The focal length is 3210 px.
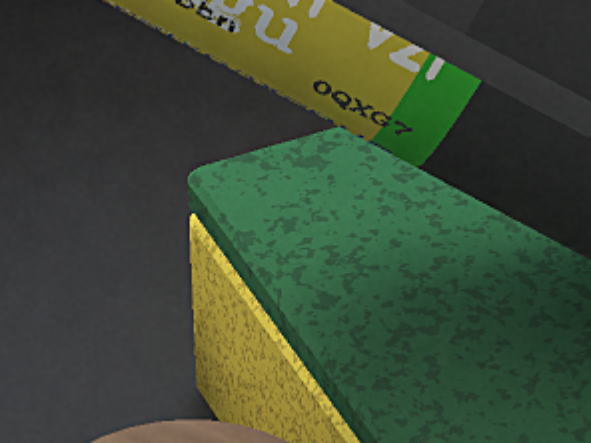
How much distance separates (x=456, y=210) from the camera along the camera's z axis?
425 mm

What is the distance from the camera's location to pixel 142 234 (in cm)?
48.6

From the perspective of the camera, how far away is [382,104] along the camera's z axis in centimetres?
37.2

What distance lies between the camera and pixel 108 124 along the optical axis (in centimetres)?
50.8

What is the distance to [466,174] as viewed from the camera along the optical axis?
0.378 metres
